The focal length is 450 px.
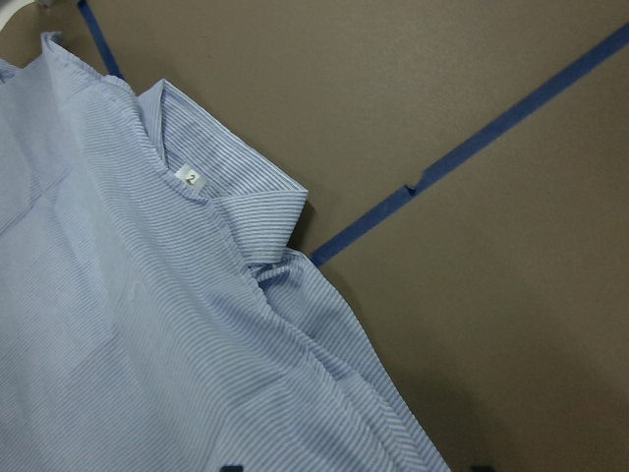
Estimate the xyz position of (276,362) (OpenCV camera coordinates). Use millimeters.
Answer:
(-21, 68, 241)

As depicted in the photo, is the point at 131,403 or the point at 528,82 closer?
the point at 528,82

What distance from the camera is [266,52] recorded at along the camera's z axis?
323 mm

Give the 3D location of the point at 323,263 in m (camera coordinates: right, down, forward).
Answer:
(0.005, 0.017, 0.265)

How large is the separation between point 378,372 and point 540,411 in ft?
0.25

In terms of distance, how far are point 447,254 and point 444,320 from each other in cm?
3.5

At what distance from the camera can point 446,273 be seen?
0.24 metres

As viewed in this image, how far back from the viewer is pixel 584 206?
22.2cm

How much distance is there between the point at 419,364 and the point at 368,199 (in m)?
0.10

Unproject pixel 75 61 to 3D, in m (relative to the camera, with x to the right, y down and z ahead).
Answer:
(-0.196, -0.141, 0.370)

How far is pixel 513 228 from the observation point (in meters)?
0.23

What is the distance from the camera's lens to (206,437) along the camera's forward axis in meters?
0.24

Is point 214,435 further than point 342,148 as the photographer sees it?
No

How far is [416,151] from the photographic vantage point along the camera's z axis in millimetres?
262

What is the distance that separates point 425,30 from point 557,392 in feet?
0.71

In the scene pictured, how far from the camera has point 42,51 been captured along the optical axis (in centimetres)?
40.4

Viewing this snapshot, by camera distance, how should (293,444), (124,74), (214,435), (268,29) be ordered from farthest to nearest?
(124,74) → (268,29) → (214,435) → (293,444)

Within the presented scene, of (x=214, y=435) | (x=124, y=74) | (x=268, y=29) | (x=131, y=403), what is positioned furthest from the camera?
(x=124, y=74)

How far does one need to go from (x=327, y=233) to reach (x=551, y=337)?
0.13m

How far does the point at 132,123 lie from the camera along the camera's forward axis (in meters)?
0.33

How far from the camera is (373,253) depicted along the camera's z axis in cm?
25.5

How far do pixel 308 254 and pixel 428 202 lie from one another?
7.5 cm

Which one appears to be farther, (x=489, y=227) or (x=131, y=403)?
(x=131, y=403)
